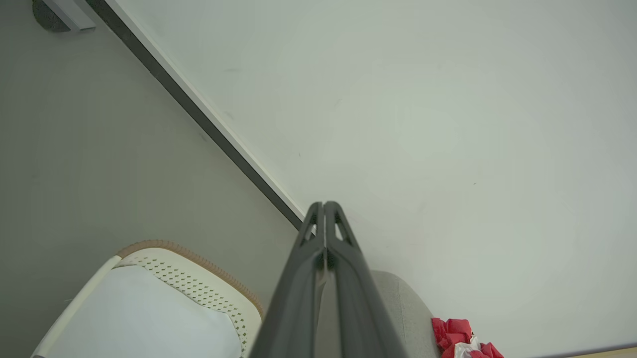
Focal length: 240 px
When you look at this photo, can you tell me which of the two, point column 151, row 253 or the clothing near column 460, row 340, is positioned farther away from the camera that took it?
The clothing near column 460, row 340

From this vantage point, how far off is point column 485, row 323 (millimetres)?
Around 1164 millimetres

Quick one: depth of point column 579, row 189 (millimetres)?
Around 673 millimetres

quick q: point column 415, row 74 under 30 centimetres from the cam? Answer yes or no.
No

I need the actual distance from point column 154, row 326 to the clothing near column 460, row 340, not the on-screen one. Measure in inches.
Around 25.7 inches

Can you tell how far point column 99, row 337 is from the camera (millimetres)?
Around 321 millimetres

